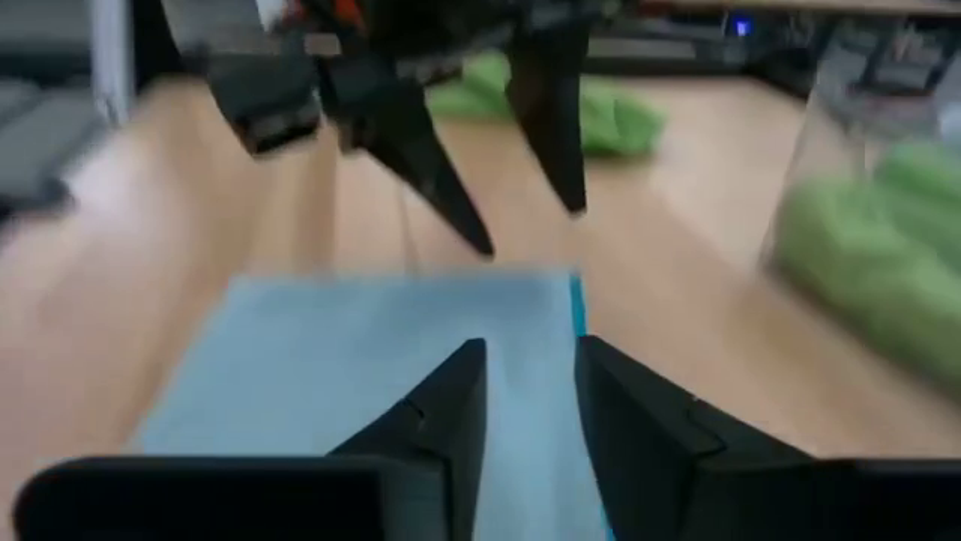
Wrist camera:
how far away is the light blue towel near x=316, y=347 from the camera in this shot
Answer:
The light blue towel near x=316, y=347 sits about 8.8 in away.
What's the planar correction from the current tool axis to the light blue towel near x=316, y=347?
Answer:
The sideways and vertical offset from the gripper's axis to the light blue towel near x=316, y=347 is 3.4 in left and 2.2 in down.
